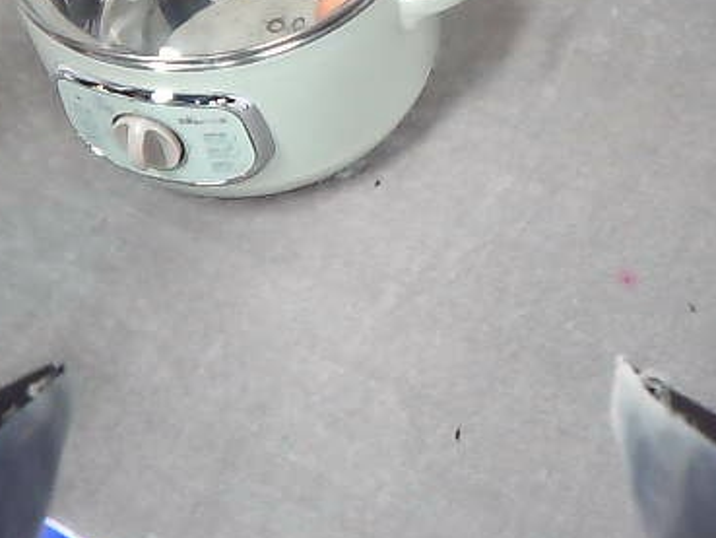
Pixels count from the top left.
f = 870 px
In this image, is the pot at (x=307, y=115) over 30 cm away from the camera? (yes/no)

Yes.

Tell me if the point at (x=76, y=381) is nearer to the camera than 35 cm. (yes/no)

No.

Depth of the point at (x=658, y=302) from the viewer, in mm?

Approximately 481 mm.

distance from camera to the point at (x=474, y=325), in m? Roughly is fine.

Approximately 0.49 m.

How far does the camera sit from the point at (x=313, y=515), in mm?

Approximately 447 mm.

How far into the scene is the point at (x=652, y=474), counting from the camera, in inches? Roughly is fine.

Approximately 5 in.

